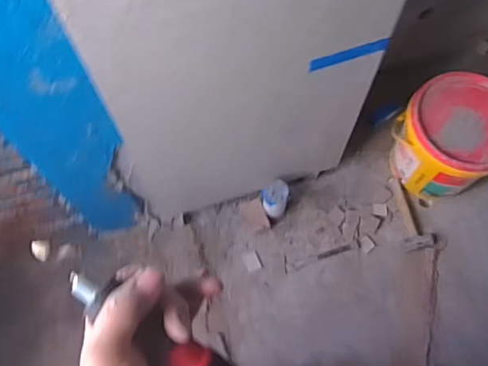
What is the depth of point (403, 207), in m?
1.627
